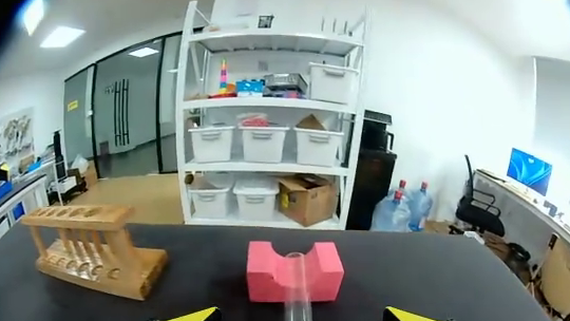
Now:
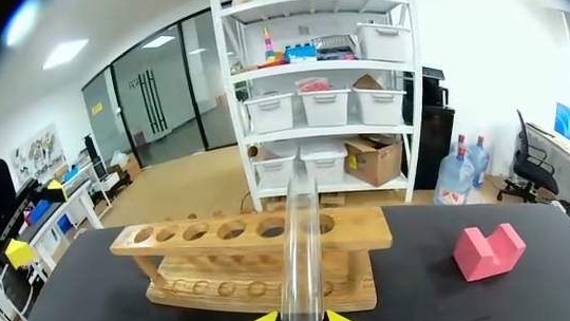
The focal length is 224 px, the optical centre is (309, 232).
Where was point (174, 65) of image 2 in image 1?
[149, 81]
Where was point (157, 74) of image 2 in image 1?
[132, 86]
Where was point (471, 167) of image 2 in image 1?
[407, 211]
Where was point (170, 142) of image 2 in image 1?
[131, 158]
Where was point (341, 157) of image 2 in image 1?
[272, 195]
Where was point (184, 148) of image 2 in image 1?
[141, 166]
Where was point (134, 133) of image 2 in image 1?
[100, 141]
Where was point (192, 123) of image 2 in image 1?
[153, 142]
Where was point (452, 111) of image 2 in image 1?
[394, 156]
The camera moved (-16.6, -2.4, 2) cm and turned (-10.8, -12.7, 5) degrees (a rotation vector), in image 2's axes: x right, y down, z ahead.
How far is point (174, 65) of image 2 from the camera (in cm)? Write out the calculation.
Match in image 1: (149, 81)
Lens distortion: too large to triangulate
Depth by eye ~ 209.2 cm
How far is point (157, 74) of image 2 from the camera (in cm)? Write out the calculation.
Match in image 1: (132, 86)
Lens distortion: too large to triangulate
Depth by eye ~ 211.5 cm
